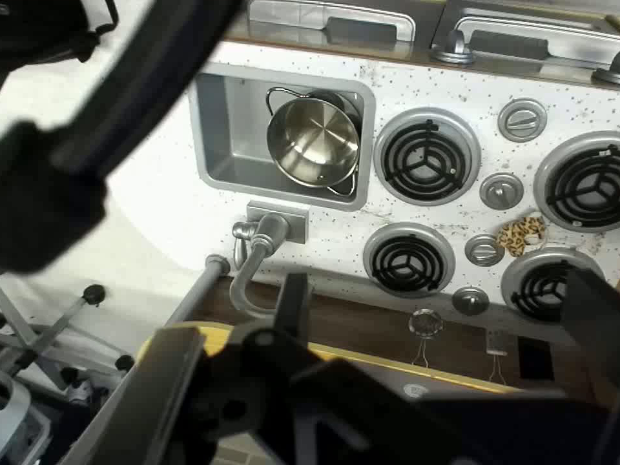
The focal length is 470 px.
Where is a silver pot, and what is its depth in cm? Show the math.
Pixel: (313, 141)
Opposite edges: (266, 137), (359, 137)
Size in pixels = 359 - 266 = 93 px
True size ≈ 13.2 cm
Depth = focal length · true size / size in pixels = 470 · 13.2 / 93 = 66.7 cm
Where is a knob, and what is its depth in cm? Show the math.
Pixel: (485, 249)
Opposite edges: (465, 250), (505, 250)
Size in pixels = 505 - 465 = 40 px
True size ≈ 5.4 cm
Depth = focal length · true size / size in pixels = 470 · 5.4 / 40 = 63.5 cm
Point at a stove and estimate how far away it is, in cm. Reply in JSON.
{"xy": [469, 216], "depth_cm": 63.8}
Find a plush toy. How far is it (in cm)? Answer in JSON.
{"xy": [522, 235], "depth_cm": 61.4}
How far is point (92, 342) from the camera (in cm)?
200.8
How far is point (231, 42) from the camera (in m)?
0.567
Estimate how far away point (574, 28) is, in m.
0.605
